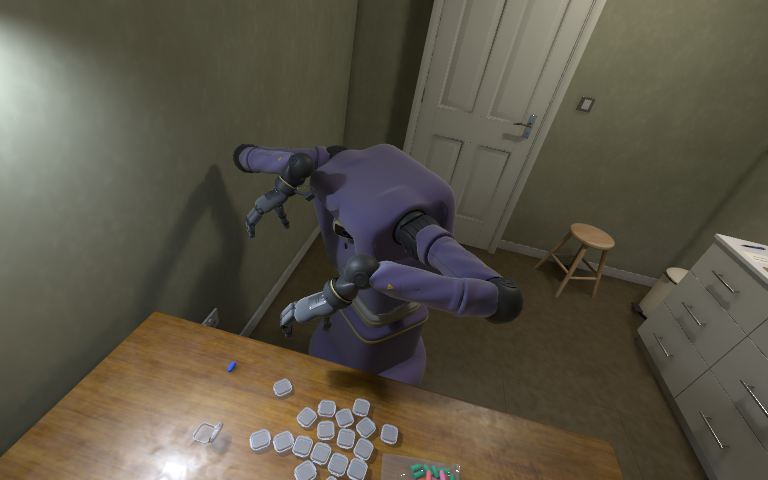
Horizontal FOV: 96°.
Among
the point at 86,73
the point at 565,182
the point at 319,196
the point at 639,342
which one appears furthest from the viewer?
the point at 565,182

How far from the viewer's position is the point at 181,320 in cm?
90.8

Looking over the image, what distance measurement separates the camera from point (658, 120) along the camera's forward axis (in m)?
2.185

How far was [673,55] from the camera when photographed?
1.998m

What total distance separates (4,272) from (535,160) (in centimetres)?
250.3

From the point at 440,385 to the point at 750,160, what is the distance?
2436 mm

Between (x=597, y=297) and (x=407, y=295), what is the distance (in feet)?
8.105

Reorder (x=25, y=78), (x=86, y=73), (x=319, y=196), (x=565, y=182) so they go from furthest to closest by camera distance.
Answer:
(x=565, y=182)
(x=319, y=196)
(x=86, y=73)
(x=25, y=78)

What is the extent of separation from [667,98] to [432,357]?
211.3cm

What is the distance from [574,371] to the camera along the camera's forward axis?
6.422 feet

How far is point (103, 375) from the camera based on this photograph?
0.760 meters

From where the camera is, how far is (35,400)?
0.737m

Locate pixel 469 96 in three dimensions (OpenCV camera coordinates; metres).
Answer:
(0.552, -0.926, 2.235)

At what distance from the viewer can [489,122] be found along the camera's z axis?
2.292m

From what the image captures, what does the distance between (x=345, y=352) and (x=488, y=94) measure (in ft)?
5.859

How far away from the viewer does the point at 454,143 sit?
241.9 centimetres

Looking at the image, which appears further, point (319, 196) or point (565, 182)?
point (565, 182)

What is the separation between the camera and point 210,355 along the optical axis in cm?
84.2

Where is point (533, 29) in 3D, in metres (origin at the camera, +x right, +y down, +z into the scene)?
(0.856, -1.205, 1.982)

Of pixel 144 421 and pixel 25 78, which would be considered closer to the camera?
pixel 25 78

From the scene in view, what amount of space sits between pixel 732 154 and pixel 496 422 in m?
2.581

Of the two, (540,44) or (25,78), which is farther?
(540,44)

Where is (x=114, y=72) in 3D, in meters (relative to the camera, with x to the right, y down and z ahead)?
(-0.563, -0.350, 0.724)
